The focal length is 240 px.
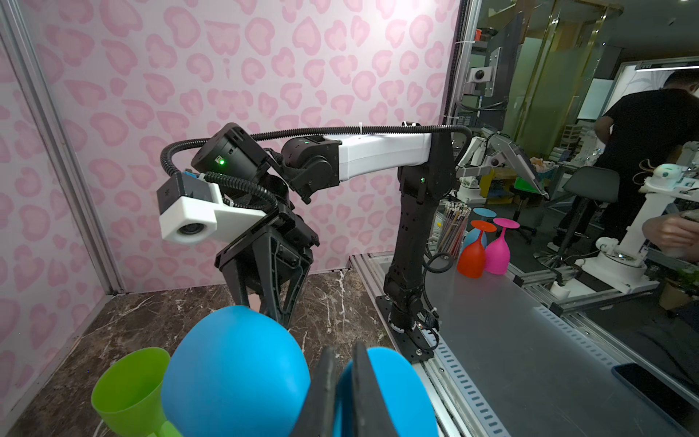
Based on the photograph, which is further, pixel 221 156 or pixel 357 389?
pixel 221 156

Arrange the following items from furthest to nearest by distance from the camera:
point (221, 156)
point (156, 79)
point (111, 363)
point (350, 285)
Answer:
point (350, 285), point (156, 79), point (111, 363), point (221, 156)

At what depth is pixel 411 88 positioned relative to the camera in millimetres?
725

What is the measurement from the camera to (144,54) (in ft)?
1.772

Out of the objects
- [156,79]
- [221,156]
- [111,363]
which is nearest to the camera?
[221,156]

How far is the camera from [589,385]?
52.7 cm

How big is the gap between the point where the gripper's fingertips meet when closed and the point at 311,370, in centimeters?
48.4

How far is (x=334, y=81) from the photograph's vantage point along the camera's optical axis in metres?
0.665

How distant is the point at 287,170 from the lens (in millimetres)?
296

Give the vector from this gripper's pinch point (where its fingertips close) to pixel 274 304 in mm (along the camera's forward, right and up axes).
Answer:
(112, -57, -18)

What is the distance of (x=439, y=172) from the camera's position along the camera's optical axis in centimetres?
40.3

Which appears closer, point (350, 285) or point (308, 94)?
point (308, 94)

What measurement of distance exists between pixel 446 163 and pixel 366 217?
475mm

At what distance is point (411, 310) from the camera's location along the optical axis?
0.543m

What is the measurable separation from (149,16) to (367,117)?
53.9 cm

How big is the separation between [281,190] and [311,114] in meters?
0.455

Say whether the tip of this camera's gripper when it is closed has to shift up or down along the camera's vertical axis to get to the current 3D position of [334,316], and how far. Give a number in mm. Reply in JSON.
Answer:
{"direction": "down", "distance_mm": 191}

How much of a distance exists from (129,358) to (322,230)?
0.561 metres

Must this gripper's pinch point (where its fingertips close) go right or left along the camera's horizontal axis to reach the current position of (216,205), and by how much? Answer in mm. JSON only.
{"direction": "left", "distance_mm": 103}

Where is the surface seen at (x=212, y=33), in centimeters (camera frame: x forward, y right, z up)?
(55.8, -29.4, 39.4)

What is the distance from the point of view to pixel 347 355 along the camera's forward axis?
546mm

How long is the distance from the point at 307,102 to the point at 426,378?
2.254 feet

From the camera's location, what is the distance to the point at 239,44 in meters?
0.580

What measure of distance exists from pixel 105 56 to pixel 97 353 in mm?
590

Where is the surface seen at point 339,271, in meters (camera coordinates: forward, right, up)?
(0.811, -0.006, -0.165)

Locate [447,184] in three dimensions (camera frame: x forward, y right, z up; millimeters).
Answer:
(419, 181, 54)

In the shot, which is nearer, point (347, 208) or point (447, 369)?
point (447, 369)
